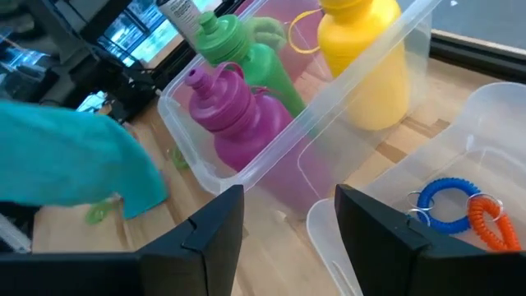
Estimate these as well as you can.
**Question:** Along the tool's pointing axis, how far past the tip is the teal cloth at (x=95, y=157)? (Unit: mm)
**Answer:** 239 mm in the pointing direction.

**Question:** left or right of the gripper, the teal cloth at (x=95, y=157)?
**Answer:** From what I can see, left.

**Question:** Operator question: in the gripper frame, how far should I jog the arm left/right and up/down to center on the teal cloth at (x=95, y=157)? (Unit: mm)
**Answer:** Move the gripper 247 mm to the left and 82 mm down.

